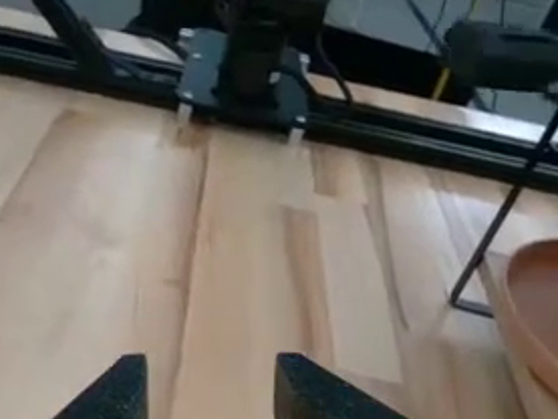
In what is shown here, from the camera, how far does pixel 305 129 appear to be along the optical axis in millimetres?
628

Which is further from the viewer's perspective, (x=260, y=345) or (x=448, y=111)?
(x=448, y=111)

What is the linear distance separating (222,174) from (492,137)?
0.315 metres

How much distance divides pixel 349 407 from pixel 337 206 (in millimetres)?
475

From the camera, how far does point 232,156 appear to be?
58.0 centimetres

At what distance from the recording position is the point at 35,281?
0.375m

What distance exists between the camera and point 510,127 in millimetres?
784

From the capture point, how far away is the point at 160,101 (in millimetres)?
619

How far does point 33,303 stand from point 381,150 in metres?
0.398

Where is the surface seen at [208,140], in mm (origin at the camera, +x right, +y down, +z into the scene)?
(-65, -62, 593)

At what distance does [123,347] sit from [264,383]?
8.2 centimetres

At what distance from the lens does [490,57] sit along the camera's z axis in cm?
29.6

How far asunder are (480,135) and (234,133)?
0.857 feet

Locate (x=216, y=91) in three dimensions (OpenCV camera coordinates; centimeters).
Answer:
(-6.1, -11.0, 62.5)

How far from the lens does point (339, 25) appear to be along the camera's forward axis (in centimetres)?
152.8

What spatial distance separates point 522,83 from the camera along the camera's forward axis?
302 millimetres

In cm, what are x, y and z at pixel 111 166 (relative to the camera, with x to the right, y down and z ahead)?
(-13.4, -3.5, 51.2)

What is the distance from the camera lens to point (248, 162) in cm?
58.1

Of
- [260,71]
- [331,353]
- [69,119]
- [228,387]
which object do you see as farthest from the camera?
[260,71]

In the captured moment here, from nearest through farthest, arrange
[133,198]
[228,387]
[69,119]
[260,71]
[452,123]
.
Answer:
[228,387]
[133,198]
[69,119]
[260,71]
[452,123]

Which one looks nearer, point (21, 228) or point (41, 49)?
point (21, 228)

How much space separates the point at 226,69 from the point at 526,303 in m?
0.341

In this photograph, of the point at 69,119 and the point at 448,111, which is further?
the point at 448,111
